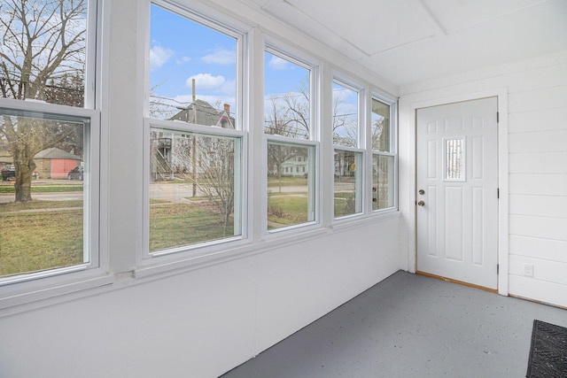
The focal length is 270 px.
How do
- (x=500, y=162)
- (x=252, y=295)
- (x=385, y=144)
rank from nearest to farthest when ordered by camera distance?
(x=252, y=295), (x=500, y=162), (x=385, y=144)

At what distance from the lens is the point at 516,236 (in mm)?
2896

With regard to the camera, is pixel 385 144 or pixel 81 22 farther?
pixel 385 144

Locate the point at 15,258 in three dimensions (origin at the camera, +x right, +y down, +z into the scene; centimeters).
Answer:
(-113, 30, 116)

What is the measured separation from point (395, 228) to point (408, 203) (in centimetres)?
38

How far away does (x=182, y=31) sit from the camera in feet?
5.41

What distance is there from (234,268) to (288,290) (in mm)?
577

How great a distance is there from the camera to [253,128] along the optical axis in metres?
1.94

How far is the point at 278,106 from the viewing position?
225 cm

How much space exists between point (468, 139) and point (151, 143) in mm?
3330

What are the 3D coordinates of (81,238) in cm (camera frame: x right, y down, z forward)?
(-97, 24, 131)

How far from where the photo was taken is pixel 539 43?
246 cm

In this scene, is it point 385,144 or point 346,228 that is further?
point 385,144

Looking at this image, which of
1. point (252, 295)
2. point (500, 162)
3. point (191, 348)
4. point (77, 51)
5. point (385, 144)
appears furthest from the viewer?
point (385, 144)

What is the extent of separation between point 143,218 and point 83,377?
75 cm

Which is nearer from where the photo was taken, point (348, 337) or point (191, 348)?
point (191, 348)

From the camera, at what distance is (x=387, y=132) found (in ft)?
12.0

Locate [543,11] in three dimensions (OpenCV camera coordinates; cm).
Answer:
(188, -128, 197)

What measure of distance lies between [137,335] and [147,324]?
6 centimetres

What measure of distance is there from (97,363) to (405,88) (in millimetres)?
4030

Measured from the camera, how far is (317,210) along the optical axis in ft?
8.18

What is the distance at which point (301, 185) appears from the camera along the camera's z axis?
241cm

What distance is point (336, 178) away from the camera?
2.72m
